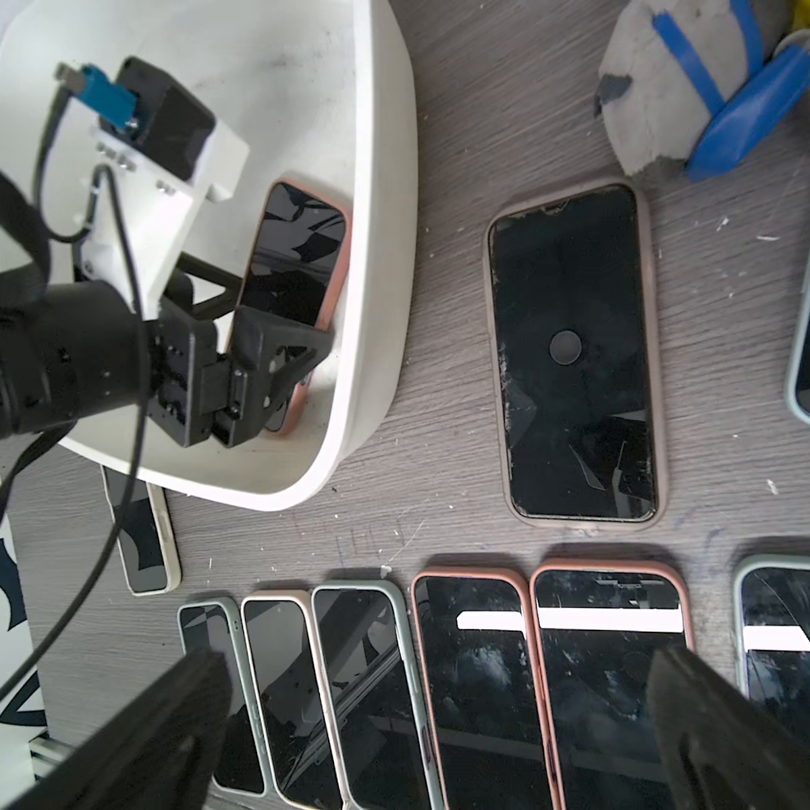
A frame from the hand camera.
Could you work out how far sideways the hand has to go to line up with the pink phone seen at <478, 648>? Report lengths in cm.
right by 1.0 cm
Could you work out how far sideways the hand has to go to line up with the pink-cased phone seen at <441, 572>? Report lengths in cm.
left by 1.2 cm
What's the forward offset of the pink-cased phone seen at <441, 572> from the fingertips along the tool axis? Report lengths in cm.
14.4 cm
